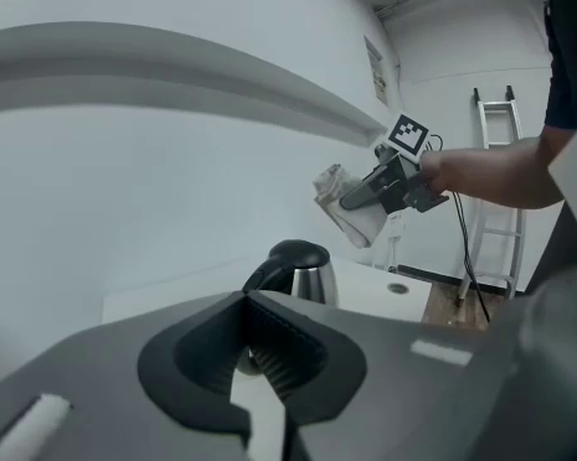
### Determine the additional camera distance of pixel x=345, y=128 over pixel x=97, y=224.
Behind pixel x=97, y=224, at a greater camera distance, sits pixel x=345, y=128, by 28.1 in.

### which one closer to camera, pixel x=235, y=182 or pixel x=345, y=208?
Of pixel x=235, y=182 and pixel x=345, y=208, nearest the camera position is pixel x=345, y=208.

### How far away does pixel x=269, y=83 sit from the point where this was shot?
From the look of it, pixel x=269, y=83 is 22.5 in from the camera.

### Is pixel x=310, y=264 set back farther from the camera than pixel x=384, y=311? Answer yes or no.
No

